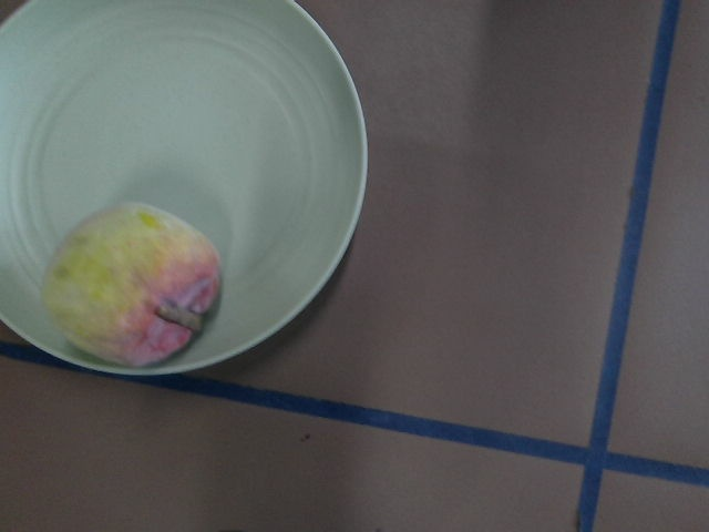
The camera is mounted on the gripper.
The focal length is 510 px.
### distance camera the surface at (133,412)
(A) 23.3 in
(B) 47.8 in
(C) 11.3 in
(C)

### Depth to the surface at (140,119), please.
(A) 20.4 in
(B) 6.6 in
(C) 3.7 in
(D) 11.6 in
(D)

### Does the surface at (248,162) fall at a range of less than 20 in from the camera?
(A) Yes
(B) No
(A)

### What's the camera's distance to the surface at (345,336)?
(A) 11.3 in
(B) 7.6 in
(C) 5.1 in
(A)

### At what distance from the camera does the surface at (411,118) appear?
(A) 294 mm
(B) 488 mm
(A)

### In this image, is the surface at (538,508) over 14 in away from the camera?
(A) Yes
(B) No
(B)

